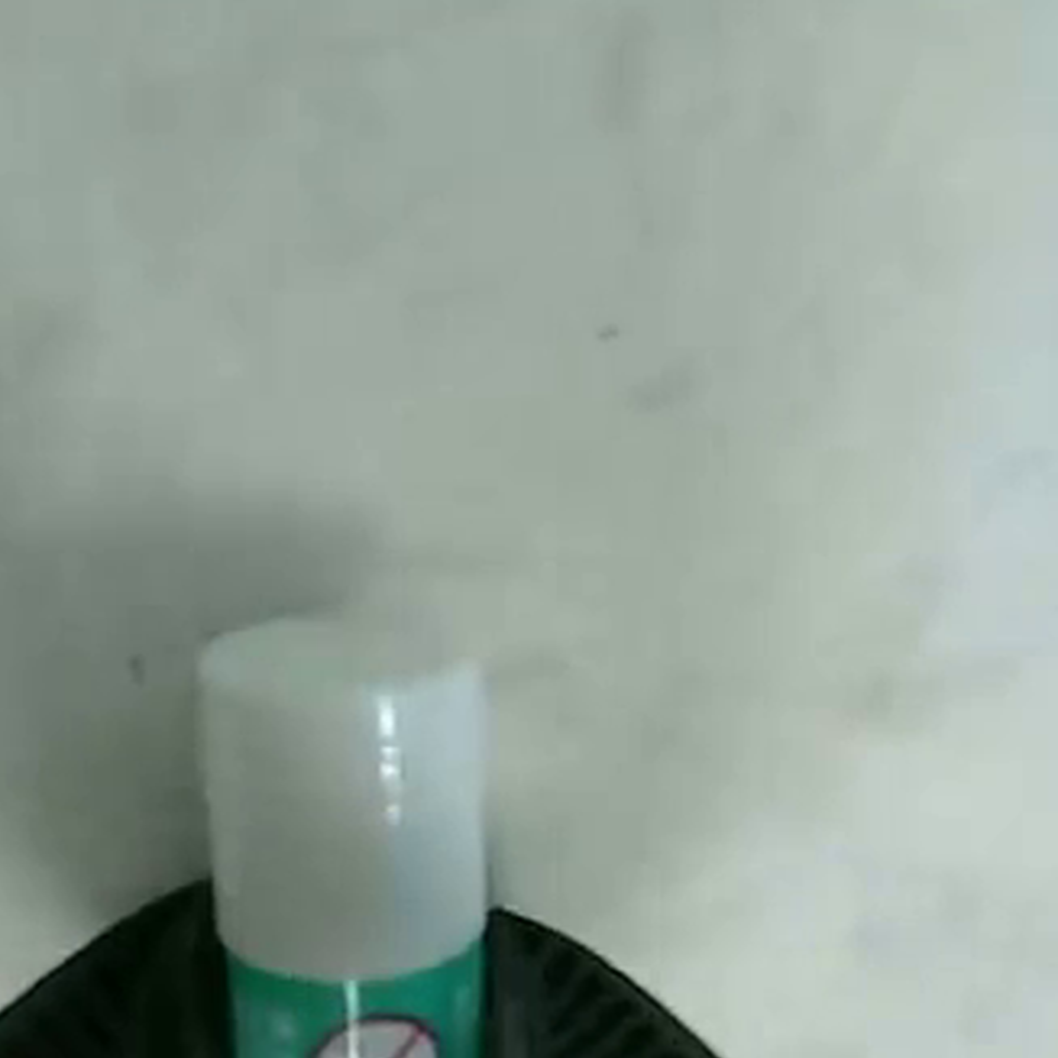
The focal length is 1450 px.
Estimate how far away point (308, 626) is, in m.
0.126
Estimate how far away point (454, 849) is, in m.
0.115
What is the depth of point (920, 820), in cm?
14.0
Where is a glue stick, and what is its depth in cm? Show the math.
Position in the image: (344, 800)
Edges: (236, 1055), (475, 1051)
Apparent span = sqrt((475 - 236)^2 + (1055 - 1051)^2) = 239 px
Physical span: about 2.0 cm
Distance = focal length * physical span / apparent span = 1450 * 2.0 / 239 = 12.1 cm
